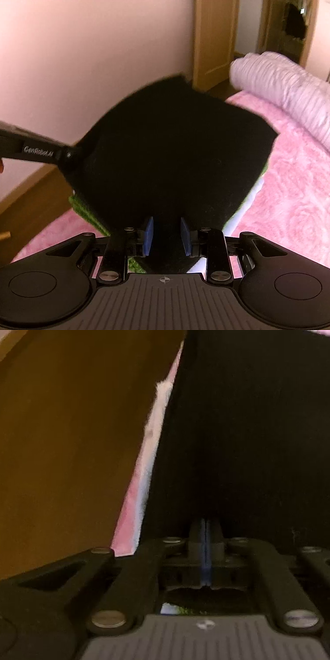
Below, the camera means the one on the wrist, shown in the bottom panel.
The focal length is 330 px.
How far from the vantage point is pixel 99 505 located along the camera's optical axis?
37.77 inches

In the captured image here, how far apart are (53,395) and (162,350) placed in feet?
1.66

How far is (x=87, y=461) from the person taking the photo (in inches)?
40.19

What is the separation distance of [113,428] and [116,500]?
0.886 ft

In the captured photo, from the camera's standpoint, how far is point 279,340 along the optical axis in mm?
226

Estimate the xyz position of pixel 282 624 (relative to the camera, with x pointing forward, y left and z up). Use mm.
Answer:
(60, -23, -27)

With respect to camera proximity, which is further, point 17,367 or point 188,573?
point 17,367

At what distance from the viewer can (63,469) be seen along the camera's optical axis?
3.284 feet

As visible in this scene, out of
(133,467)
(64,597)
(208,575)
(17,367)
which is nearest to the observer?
(64,597)

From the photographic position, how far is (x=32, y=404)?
110.3 centimetres

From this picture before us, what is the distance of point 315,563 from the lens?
83mm

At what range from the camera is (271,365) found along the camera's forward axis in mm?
210

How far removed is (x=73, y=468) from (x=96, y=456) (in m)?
0.08

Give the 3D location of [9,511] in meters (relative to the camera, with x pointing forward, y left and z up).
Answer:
(0.918, 0.471, -0.064)

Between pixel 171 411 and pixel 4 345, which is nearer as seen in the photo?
pixel 171 411

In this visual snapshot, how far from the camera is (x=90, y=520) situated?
93.6 cm

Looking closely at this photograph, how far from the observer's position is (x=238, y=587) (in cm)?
10.1

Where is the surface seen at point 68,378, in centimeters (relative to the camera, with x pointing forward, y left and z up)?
(117.5, 38.5, 43.8)

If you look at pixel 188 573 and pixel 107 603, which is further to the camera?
pixel 188 573

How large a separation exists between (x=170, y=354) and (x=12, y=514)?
2.913ft

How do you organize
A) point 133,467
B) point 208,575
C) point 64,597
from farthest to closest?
point 133,467
point 208,575
point 64,597

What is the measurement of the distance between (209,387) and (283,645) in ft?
0.54
